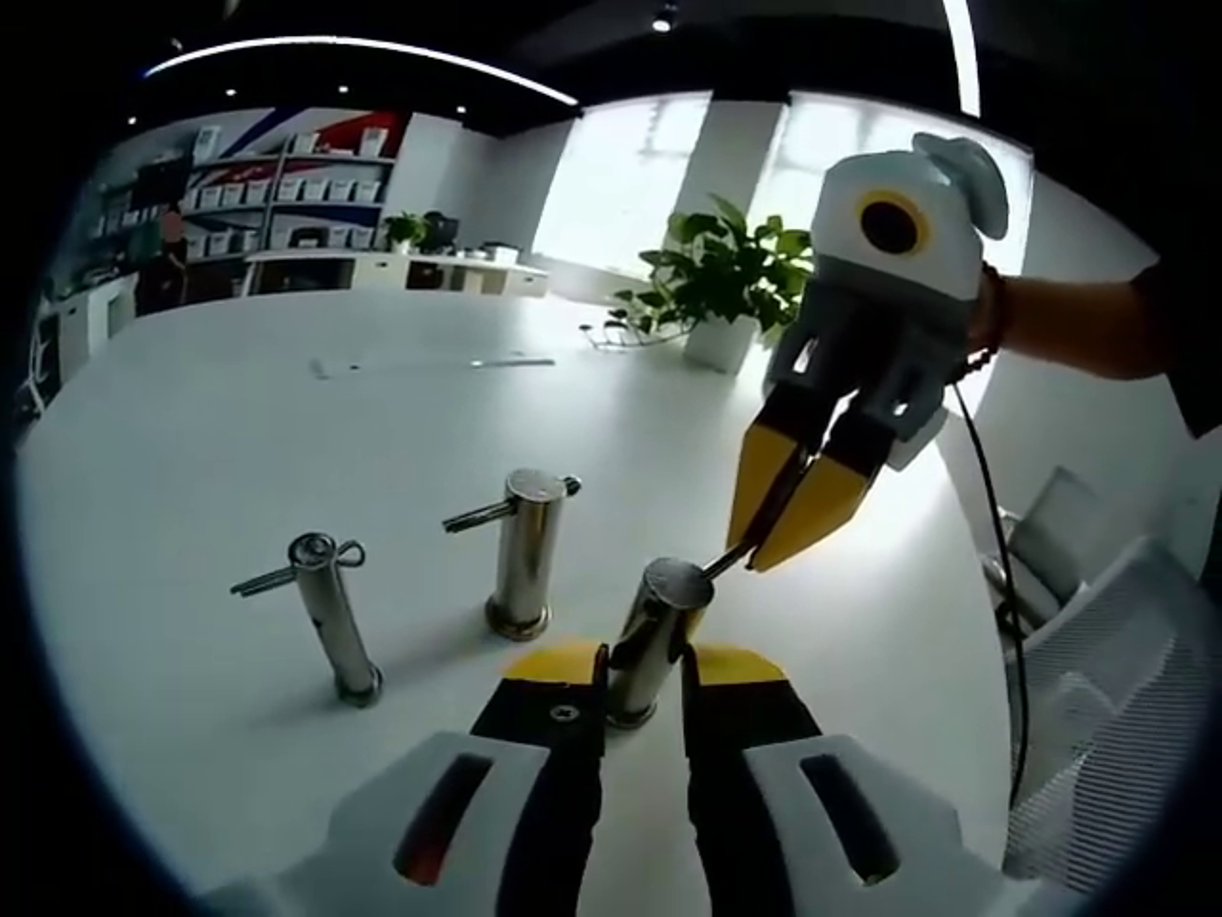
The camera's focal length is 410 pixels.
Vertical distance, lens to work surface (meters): 0.132
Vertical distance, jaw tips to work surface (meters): 0.034
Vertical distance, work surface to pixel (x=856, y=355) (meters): 0.135
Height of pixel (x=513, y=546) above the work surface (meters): 0.043
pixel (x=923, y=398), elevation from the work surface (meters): 0.132
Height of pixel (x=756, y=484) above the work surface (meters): 0.079
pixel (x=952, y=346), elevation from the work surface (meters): 0.158
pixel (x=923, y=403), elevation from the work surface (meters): 0.130
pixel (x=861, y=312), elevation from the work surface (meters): 0.154
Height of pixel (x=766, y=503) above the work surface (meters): 0.075
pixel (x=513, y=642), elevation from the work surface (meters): 0.000
